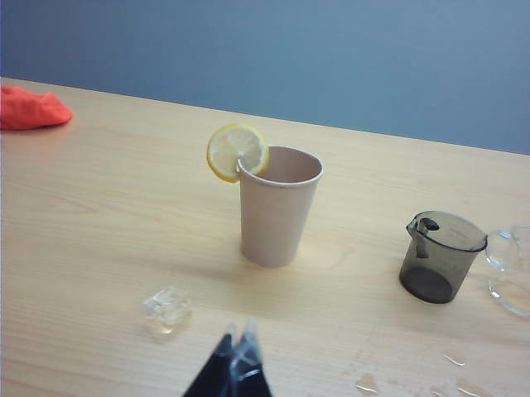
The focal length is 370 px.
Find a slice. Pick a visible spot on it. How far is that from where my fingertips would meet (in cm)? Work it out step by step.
Where the fingertips would meet: at (235, 349), depth ≈ 9.5 cm
Slice: at (238, 151), depth ≈ 31.5 cm
Forward = object depth − fingertip depth = 31.5 − 9.5 = 22.0 cm
Right of the fingertips ≈ -1.9 cm
Down from the fingertips ≈ -7.8 cm
Total distance = √(forward² + right² + down²) = √(22.0² + (-1.9)² + (-7.8)²) = 23.4 cm
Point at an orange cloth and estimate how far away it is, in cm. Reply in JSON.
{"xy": [32, 108], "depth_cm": 51.8}
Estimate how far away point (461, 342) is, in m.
0.292
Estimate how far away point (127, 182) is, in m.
0.442
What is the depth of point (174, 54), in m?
0.675
